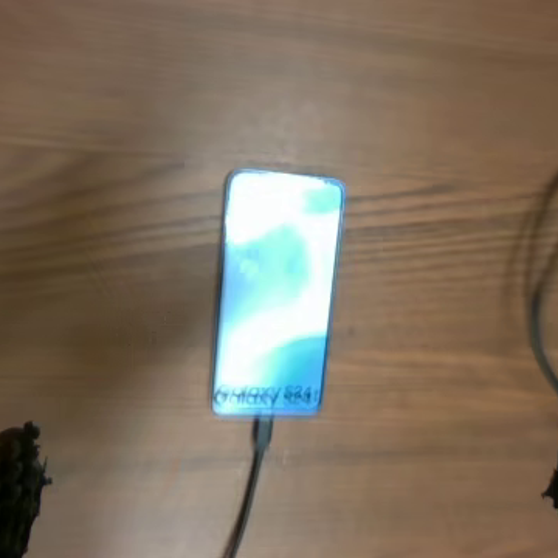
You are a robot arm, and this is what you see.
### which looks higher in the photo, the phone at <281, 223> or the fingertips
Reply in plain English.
The phone at <281, 223> is higher in the photo.

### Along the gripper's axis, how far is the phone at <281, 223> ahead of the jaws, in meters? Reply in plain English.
Projected onto the approach axis, the distance from the fingertips to the phone at <281, 223> comes to 0.230 m.

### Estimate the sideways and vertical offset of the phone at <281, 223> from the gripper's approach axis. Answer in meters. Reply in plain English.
To center the phone at <281, 223> on the tool axis, the gripper moves 0.002 m left and 0.036 m down.

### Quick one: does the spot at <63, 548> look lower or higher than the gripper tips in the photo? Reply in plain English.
In the photo, the spot at <63, 548> appears lower than the gripper tips.

